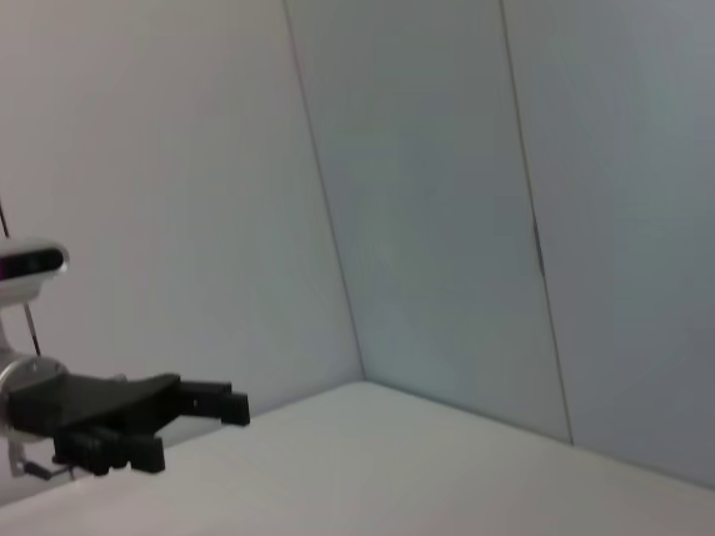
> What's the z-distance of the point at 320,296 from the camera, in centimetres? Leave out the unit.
100.9
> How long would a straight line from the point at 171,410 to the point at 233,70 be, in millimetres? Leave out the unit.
580
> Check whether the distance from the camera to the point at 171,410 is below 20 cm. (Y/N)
N
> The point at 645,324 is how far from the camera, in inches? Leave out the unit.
22.4
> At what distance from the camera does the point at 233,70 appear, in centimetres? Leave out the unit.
94.6
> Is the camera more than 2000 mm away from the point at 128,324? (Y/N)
N
